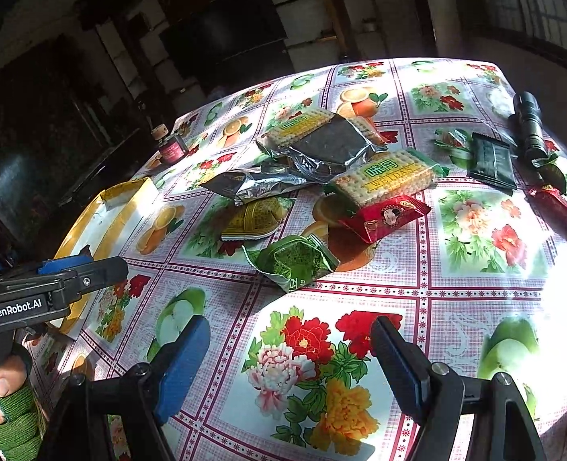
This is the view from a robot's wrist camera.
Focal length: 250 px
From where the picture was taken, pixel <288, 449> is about 9.6 centimetres away.
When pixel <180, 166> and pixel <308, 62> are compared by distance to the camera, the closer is pixel <180, 166>.
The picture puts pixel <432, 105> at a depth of 26.6 centimetres.
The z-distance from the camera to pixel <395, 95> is 30.4 centimetres.
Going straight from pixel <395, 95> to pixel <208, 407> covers 42.6 centimetres.
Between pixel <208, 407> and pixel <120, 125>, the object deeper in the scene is pixel <120, 125>.
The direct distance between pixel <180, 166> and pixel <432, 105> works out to 45.8 centimetres.
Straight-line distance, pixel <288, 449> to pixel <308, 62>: 254.3 centimetres.
